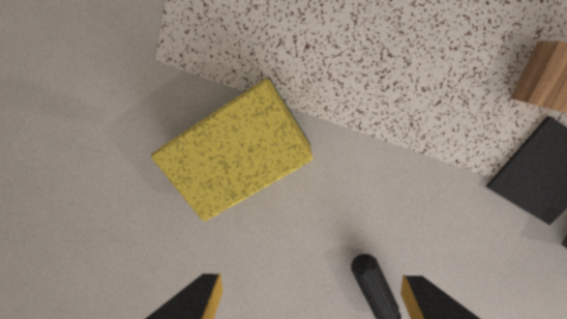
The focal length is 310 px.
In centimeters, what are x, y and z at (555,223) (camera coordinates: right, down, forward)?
(22.2, 5.2, 24.7)

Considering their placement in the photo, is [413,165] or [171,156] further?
[413,165]

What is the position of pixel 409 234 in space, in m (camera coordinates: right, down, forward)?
(0.106, 0.063, 0.256)

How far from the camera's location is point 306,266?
0.891 ft

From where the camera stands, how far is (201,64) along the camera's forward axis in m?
0.22

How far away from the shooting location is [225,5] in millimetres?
206

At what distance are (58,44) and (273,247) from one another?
0.22 metres

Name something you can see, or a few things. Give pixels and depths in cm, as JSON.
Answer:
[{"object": "tile", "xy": [549, 171], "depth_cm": 22.8}, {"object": "sponge", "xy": [235, 151], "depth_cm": 20.3}, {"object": "block", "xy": [557, 76], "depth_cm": 19.3}, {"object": "screwdriver", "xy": [378, 293], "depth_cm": 25.1}]

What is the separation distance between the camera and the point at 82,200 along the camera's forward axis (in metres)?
0.26

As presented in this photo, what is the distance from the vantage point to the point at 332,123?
229 mm

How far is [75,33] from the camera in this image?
217 millimetres

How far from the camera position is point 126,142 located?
24.1cm

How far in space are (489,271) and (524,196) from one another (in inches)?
3.00

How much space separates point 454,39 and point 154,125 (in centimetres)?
22.1

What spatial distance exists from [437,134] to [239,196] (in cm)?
15.1

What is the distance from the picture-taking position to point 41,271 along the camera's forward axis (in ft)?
0.94

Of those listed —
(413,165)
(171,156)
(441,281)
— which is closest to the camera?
(171,156)
